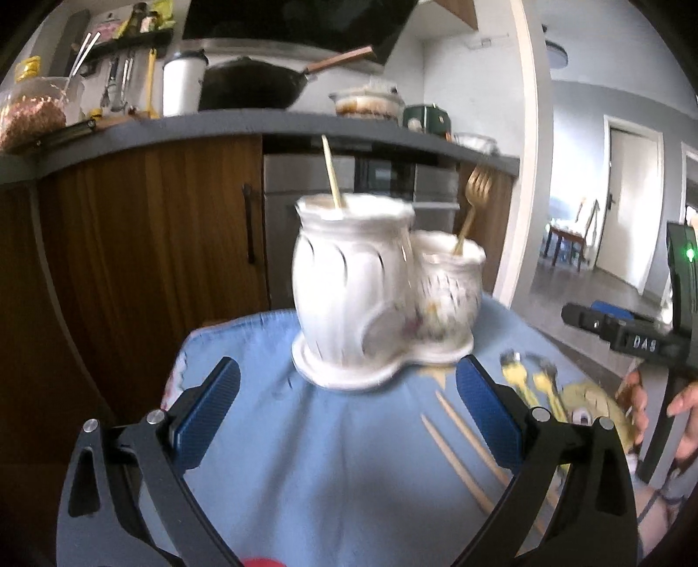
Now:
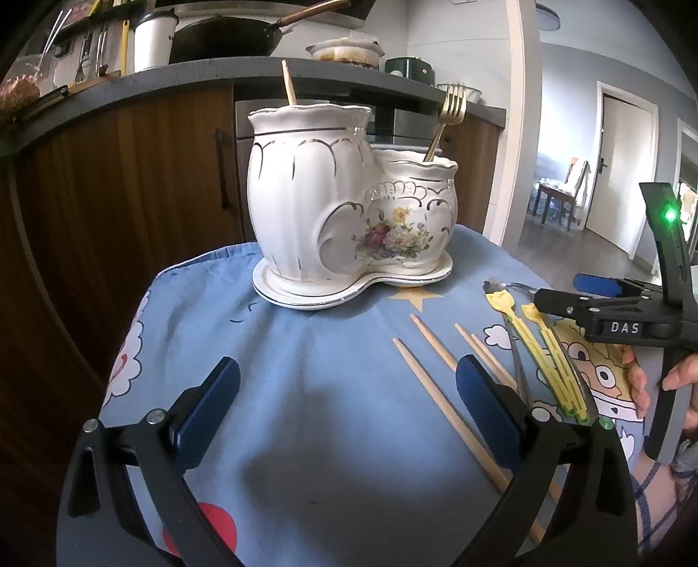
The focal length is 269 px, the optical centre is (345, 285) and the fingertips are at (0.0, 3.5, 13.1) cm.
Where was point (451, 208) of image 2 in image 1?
[477, 295]
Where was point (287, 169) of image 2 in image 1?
[339, 272]
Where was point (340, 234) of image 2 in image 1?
[381, 329]
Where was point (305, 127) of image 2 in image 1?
[356, 232]
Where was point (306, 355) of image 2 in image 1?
[345, 432]
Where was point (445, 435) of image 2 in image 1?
[463, 494]
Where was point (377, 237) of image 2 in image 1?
[411, 325]
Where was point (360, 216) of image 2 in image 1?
[399, 312]
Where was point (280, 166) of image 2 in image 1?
[331, 268]
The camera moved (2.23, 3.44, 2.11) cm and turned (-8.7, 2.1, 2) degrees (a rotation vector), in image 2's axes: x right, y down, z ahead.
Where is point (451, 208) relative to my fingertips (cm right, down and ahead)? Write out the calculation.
Match in image 1: (477, 295)
Lens distortion: too large to triangulate
Depth ≈ 19.5 cm
Right of the camera ≈ 8.4 cm
Down from the camera ≈ -6.1 cm
From the fingertips = (right, down, depth) − fingertips = (8.4, -6.1, 19.5) − (0.0, 3.5, 13.1) = (8.4, -9.6, 6.4) cm
Between the fingers? no
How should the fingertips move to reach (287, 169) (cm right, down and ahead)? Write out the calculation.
Match in image 1: (339, 272)
Lens distortion: too large to triangulate
Depth ≈ 14.2 cm
Right of the camera ≈ -3.3 cm
Down from the camera ≈ -6.7 cm
From the fingertips = (right, down, depth) − fingertips = (-3.3, -6.7, 14.2) − (0.0, 3.5, 13.1) = (-3.3, -10.2, 1.1) cm
Between the fingers? no
